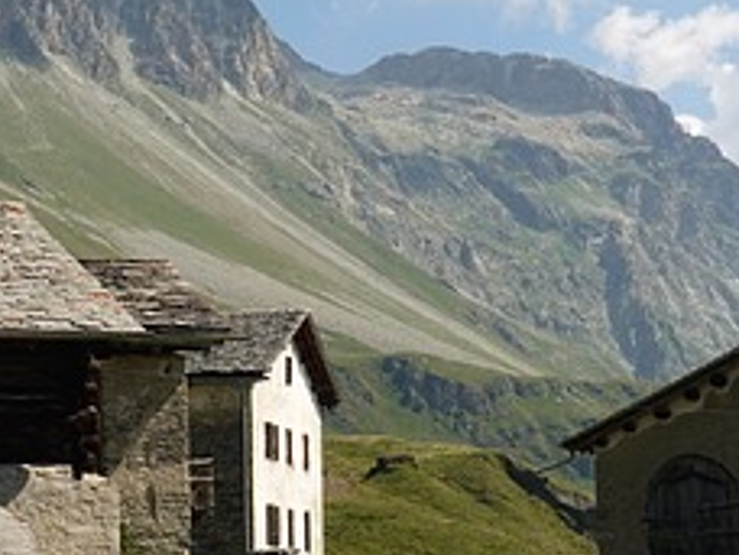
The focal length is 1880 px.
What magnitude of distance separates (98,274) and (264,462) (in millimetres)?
11499

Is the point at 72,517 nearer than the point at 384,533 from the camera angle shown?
Yes

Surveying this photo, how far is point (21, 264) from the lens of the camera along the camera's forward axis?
29.7 metres

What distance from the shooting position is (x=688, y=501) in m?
38.2

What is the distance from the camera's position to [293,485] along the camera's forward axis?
55279 mm

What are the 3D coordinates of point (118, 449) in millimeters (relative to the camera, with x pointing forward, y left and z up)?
(40864, 5418, -3713)

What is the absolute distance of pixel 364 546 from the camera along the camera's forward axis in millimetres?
76635

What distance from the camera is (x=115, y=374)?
41282mm

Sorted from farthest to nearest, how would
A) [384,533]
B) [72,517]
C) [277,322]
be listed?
1. [384,533]
2. [277,322]
3. [72,517]

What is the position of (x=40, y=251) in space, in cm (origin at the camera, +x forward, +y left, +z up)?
(3032, 526, 41)

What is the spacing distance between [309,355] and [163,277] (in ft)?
51.4

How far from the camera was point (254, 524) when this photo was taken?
50.6 metres

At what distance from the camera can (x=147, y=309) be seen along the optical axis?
40571mm

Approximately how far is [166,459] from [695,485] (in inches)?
454

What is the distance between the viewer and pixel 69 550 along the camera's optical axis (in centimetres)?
2760

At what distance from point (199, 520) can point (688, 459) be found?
1680 cm

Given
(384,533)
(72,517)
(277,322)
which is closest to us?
(72,517)

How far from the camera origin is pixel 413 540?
78938 mm

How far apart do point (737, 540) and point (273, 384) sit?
61.0 ft

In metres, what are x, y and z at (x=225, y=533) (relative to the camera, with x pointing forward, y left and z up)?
(50.55, 3.86, -6.86)

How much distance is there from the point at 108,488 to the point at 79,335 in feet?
8.03

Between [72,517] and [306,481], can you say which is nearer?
[72,517]
